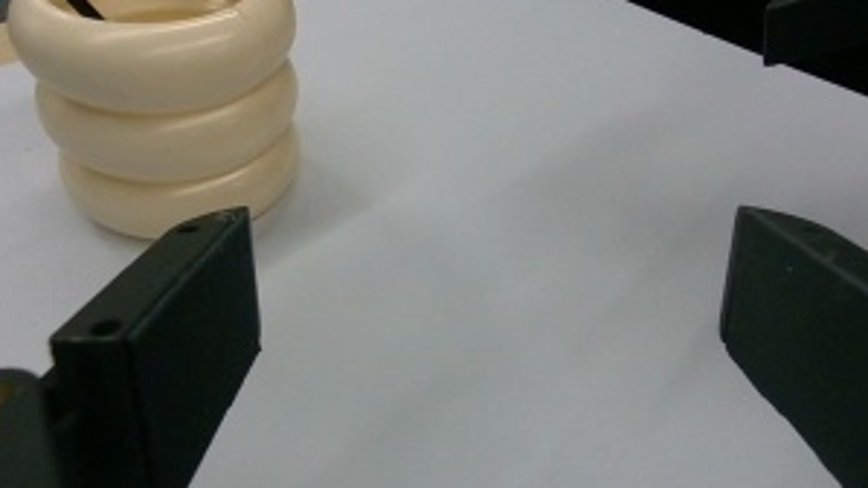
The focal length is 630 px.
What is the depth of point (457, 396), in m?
0.230
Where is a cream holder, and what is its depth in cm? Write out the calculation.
Pixel: (166, 79)
Edges: (39, 107), (287, 58)
Apparent size = √((287 − 39)² + (107 − 58)²) = 253 px
Physical size ≈ 9.3 cm
Distance from the camera = focal length × physical size ÷ apparent size = 630 × 9.3 ÷ 253 = 23.2 cm
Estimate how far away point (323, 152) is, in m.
0.330
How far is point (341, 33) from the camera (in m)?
0.433
